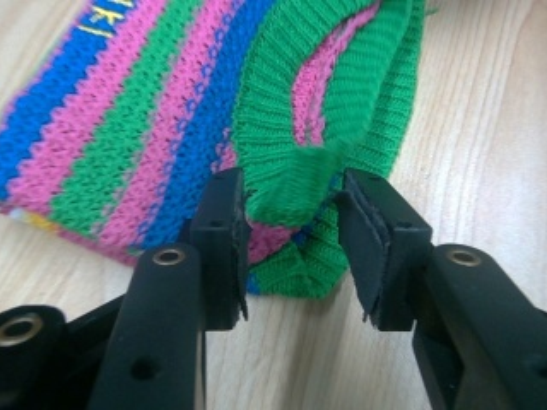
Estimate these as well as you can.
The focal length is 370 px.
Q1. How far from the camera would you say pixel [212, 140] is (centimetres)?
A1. 10.8 cm

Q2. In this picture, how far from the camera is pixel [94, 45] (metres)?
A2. 0.116 m

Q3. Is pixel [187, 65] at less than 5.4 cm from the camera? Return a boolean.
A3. False

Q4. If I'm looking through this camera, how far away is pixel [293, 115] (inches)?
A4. 4.7 in

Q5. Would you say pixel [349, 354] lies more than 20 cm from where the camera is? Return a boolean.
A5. False

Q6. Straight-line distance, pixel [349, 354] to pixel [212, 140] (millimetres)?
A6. 74 mm

